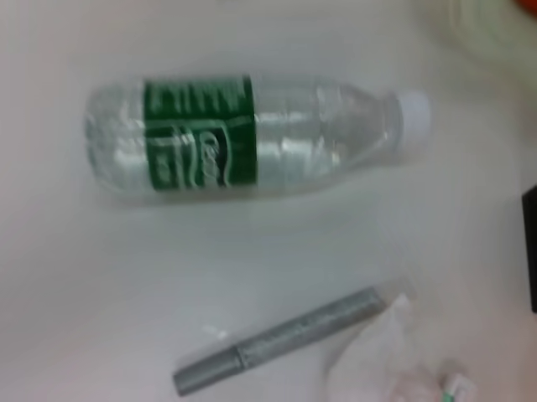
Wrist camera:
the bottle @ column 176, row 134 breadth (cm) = 5.7
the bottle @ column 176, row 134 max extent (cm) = 17.6
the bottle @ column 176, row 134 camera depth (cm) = 24.1
